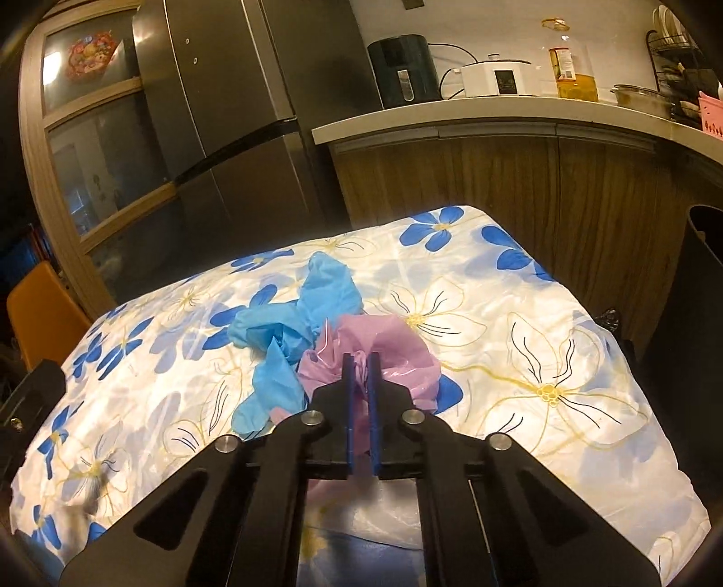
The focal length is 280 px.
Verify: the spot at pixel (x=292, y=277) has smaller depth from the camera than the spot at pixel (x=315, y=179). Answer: yes
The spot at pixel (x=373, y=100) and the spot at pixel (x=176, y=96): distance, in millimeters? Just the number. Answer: 779
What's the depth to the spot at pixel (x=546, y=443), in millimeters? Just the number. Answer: 95
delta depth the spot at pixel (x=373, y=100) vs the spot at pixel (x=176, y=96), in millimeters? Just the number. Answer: 322
